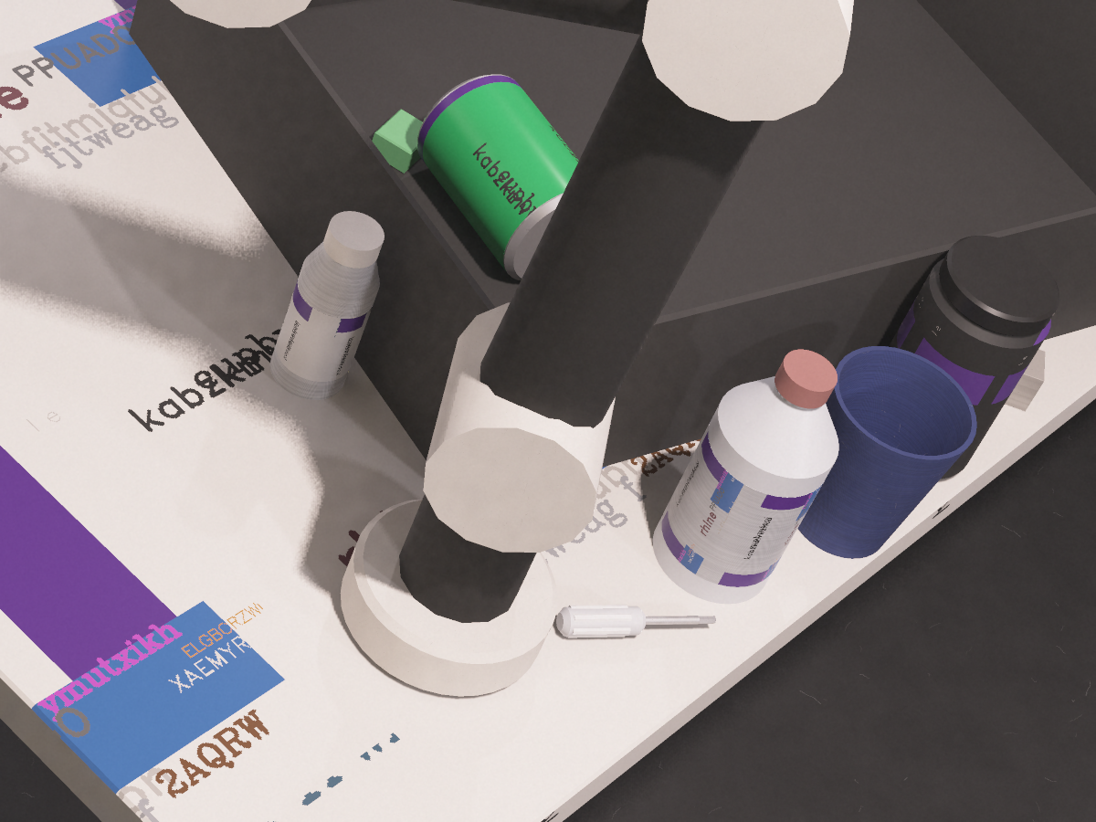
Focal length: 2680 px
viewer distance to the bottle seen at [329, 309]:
1.43 metres
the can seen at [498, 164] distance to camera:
1.56 metres
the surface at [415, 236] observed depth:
1.43 metres
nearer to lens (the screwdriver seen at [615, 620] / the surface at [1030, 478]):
The screwdriver seen at [615, 620]
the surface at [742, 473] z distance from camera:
1.40 metres
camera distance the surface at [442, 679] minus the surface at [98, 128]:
-0.23 metres
